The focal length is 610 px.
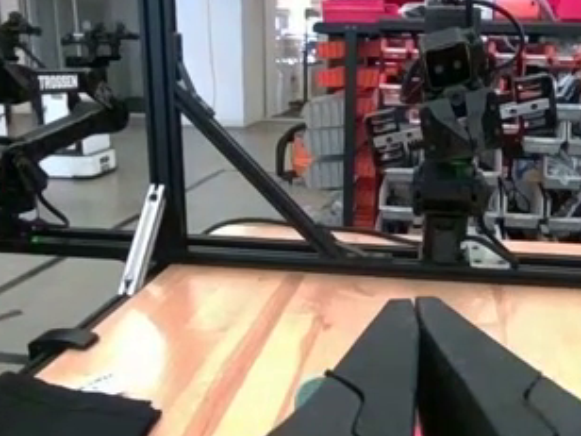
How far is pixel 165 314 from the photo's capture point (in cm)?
70.6

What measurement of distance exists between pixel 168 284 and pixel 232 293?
0.092 m

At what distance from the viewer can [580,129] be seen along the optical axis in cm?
222.9

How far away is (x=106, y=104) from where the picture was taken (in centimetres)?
85.1

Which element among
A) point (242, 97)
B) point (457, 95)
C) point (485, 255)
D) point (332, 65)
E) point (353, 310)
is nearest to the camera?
point (457, 95)

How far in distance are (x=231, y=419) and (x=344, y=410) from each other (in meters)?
0.465

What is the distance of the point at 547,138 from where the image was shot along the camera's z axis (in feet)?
7.284

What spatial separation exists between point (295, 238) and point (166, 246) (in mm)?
182

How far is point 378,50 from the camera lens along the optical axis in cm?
264.2

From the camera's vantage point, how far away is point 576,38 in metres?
2.116

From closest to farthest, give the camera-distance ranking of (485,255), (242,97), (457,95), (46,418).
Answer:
(46,418) < (457,95) < (485,255) < (242,97)

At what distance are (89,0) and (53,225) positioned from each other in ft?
15.443

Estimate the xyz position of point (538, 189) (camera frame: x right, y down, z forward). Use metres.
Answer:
(0.983, -0.112, 2.330)

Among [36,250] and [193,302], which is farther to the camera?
[36,250]

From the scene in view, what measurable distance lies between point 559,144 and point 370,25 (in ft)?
3.039

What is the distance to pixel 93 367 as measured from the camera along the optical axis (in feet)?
1.933

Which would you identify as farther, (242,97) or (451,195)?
(242,97)

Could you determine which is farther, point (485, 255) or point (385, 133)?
point (485, 255)

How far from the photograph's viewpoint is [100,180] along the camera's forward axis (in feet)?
13.373

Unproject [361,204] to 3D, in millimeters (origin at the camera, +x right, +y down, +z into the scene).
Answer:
(324, -59, 2739)

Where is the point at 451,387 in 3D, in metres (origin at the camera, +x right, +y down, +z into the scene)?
(0.020, 0.021, 0.075)

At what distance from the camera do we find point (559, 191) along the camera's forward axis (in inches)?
92.67

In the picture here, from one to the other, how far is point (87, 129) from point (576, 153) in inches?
75.28
